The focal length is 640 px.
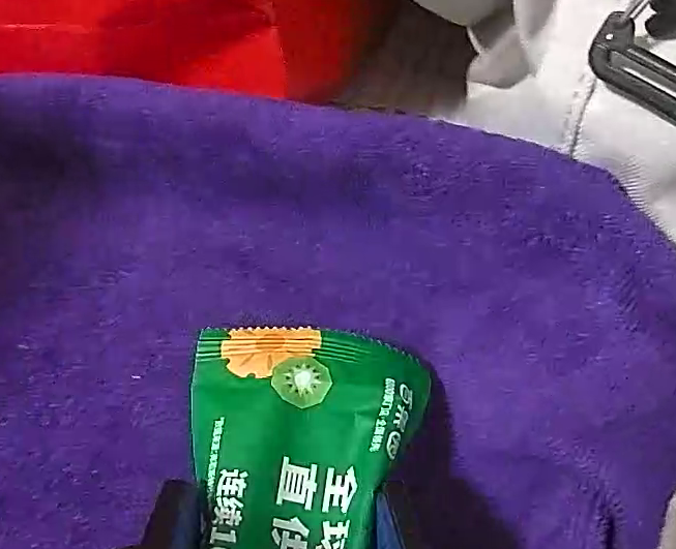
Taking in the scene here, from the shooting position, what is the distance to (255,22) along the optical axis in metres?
0.146

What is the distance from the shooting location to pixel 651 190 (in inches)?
4.76

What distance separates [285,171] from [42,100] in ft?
0.249

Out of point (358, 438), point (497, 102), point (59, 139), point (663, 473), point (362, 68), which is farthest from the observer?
point (362, 68)

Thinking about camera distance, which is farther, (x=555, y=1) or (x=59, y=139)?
(x=59, y=139)

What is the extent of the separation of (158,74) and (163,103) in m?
0.014

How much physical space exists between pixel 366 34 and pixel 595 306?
12.2 centimetres

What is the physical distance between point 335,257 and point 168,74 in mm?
67

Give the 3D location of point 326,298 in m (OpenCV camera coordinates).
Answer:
(-0.003, 0.006, 0.151)

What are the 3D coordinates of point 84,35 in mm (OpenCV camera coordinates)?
(-67, -67, 155)

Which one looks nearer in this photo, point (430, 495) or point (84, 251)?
point (430, 495)

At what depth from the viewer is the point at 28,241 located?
0.171 metres

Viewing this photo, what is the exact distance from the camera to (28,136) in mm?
170

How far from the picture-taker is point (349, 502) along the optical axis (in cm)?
10.8

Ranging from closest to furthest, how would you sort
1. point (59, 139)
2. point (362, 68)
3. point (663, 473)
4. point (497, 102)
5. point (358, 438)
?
point (663, 473) → point (358, 438) → point (497, 102) → point (59, 139) → point (362, 68)

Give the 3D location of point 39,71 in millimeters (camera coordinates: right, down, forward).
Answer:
(-88, -63, 170)

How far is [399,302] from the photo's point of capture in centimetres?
14.5

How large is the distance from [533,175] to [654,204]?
27 millimetres

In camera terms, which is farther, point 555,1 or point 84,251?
point 84,251

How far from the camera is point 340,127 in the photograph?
143 mm

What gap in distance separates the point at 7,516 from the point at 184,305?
69 mm

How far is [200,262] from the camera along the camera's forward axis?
162mm

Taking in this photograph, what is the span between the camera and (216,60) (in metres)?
0.155
